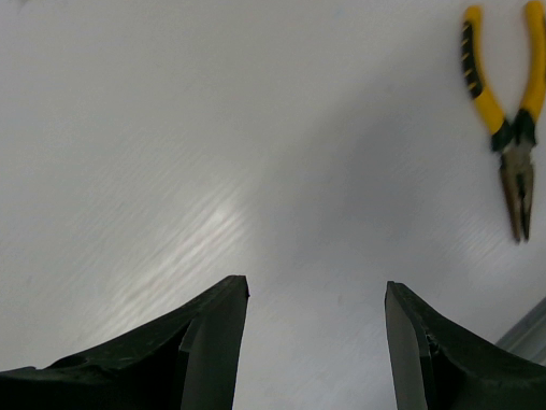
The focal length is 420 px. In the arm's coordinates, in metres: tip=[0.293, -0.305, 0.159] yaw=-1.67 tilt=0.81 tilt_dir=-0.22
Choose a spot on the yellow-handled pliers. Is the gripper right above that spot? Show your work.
Yellow-handled pliers: at (513, 140)
Spot straight below the gripper: (295, 249)
Error right in the picture ≈ 0.150 m
Error up in the picture ≈ 0.077 m
Picture right, in the arm's axes = (cos(yaw), sin(yaw)) = (cos(-1.67), sin(-1.67)) = (-0.099, -0.995)
Picture up, in the arm's axes = (-sin(yaw), cos(yaw)) = (0.995, -0.099)
Move = error right * picture right + error up * picture up = 0.150 * (-0.099, -0.995) + 0.077 * (0.995, -0.099) = (0.062, -0.157) m
Goal = tip + move = (0.293, -0.305) + (0.062, -0.157) = (0.355, -0.462) m
Length of the move = sqrt(0.062^2 + (-0.157)^2) = 0.169 m
Lined up (within 0.02 m)? 0.169 >= 0.02, so no
